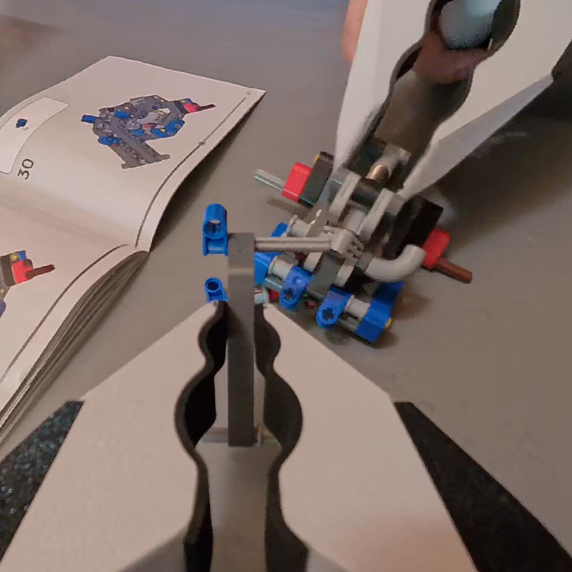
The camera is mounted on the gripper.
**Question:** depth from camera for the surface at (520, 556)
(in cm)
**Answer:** 6.7 cm.

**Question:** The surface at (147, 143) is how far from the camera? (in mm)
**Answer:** 251 mm.

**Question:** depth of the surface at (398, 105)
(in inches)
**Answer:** 11.6 in.

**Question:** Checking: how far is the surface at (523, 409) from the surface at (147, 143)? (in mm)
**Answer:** 204 mm.

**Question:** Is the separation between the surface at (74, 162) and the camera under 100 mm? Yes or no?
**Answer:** No.

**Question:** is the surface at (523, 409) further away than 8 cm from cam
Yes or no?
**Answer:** Yes.

